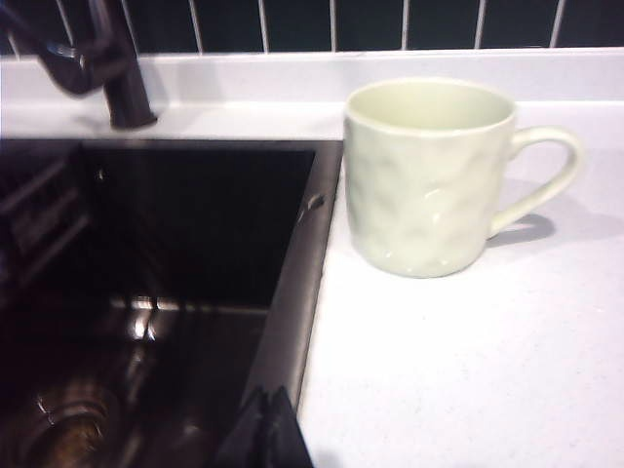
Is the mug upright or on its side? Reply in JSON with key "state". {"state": "upright"}
Can you tell if the white speckled tabletop at (x=468, y=370) is more than 400 mm away from the camera? Write 1 for yes and 0 for no. 0
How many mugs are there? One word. One
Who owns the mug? I can't tell from the photo who owns it.
